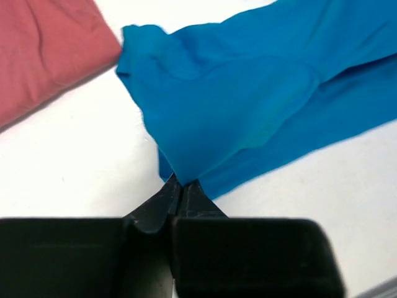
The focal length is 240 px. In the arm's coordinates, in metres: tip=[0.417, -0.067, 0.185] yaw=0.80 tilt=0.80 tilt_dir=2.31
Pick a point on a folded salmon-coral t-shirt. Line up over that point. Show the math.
Folded salmon-coral t-shirt: pixel (43, 50)
Where the gripper would land: (182, 152)
Offset right in the image ≈ -0.153 m
Offset up in the image ≈ 0.118 m
Image right, in the arm's axes = (cos(yaw), sin(yaw)) = (cos(0.80), sin(0.80)) = (0.697, 0.717)
Image up, in the arm's axes = (-sin(yaw), cos(yaw)) = (-0.717, 0.697)
Move = offset right * image right + offset up * image up = -0.153 * (0.697, 0.717) + 0.118 * (-0.717, 0.697) = (-0.191, -0.027) m
Target = tip + move = (0.417, -0.067) + (-0.191, -0.027) = (0.226, -0.094) m
Distance to move = sqrt((-0.191)^2 + (-0.027)^2) = 0.193 m
Lined up to begin with (within 0.02 m)? 0.193 >= 0.02, so no
